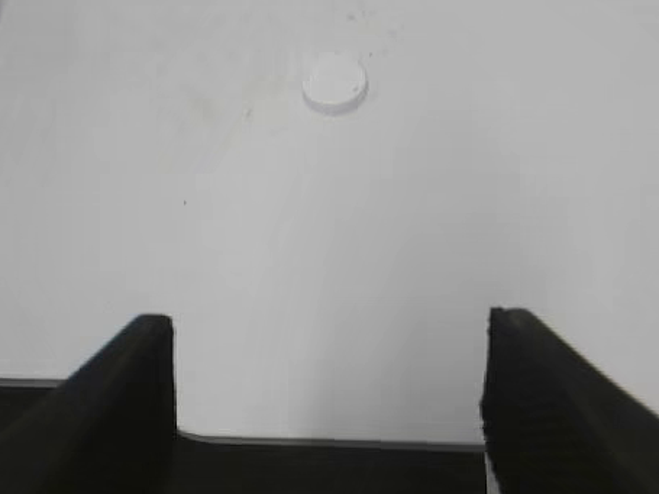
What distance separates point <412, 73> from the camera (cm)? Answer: 43.3 centimeters
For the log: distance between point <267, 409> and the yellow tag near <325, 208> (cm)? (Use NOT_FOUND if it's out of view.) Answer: NOT_FOUND
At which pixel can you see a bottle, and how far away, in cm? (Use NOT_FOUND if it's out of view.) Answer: NOT_FOUND
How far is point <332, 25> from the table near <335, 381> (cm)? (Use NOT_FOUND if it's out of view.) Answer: 23.3 centimeters
